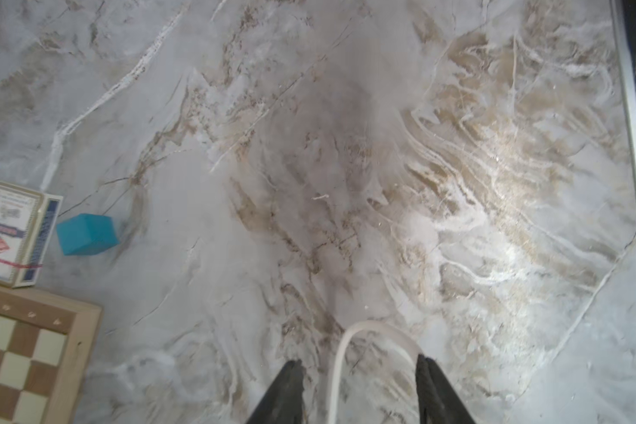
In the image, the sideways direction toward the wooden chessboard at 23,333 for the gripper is left.
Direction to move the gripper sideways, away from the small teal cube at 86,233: right.
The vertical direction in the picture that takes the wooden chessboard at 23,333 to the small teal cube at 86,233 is up.
